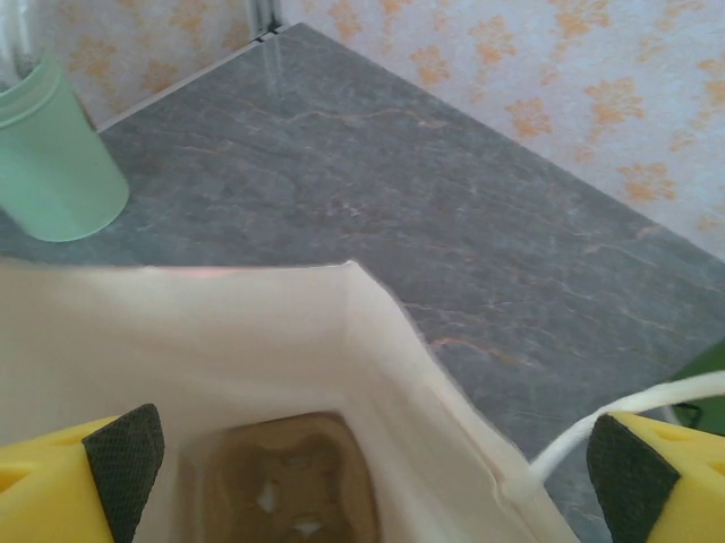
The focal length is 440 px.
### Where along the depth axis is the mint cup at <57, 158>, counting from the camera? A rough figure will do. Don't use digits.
thirty-seven centimetres

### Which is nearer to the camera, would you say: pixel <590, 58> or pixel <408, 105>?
pixel <590, 58>

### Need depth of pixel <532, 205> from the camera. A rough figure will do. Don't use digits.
forty-nine centimetres

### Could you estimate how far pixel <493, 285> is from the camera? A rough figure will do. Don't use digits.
forty-three centimetres

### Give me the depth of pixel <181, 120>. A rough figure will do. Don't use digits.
fifty-three centimetres

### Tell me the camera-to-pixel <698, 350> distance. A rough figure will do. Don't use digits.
forty-one centimetres

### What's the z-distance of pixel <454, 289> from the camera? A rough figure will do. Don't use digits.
forty-three centimetres

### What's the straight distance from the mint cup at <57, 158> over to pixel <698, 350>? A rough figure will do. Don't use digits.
fifty-nine centimetres

